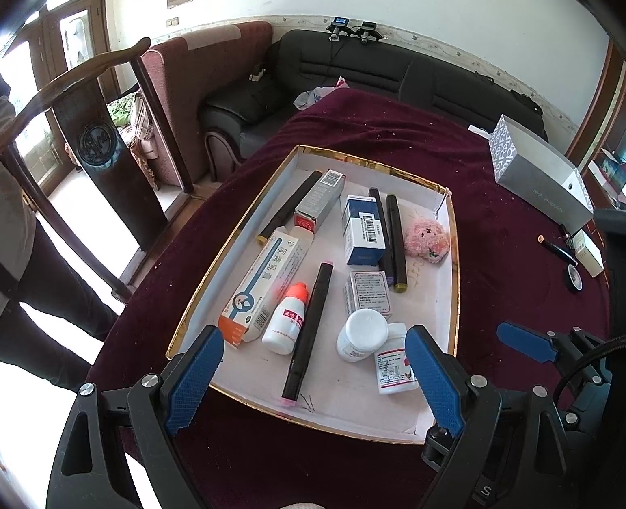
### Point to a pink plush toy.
column 427, row 241

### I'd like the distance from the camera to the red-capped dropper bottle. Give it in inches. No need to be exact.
Close to 8 inches.

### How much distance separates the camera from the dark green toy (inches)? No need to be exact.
No dark green toy in view, so I can't say.

